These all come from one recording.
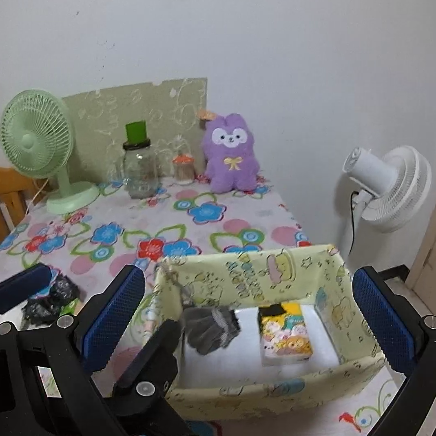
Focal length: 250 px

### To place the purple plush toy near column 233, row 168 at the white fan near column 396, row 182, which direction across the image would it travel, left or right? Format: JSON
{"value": "right"}

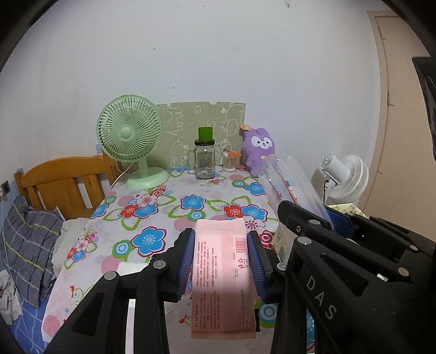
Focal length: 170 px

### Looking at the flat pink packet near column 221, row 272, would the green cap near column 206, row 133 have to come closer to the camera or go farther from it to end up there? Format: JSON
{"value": "closer"}

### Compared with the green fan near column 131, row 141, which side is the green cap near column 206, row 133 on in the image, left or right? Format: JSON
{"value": "right"}

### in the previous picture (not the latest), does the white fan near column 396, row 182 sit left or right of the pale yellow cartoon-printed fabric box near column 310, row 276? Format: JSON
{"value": "right"}

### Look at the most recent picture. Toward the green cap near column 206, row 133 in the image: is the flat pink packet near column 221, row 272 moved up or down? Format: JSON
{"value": "up"}

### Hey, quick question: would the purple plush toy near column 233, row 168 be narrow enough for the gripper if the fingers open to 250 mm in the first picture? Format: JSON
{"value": true}

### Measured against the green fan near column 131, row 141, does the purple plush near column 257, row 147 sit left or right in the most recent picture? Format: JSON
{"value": "right"}

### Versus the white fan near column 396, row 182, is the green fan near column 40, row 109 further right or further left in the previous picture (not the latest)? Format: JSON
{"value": "left"}

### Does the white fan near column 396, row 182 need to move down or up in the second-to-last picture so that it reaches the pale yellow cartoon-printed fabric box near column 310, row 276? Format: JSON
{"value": "down"}

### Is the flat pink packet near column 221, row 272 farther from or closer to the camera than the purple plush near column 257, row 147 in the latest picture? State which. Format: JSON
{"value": "closer"}

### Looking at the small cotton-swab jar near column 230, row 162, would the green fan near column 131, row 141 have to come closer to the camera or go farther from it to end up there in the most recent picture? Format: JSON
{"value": "farther"}

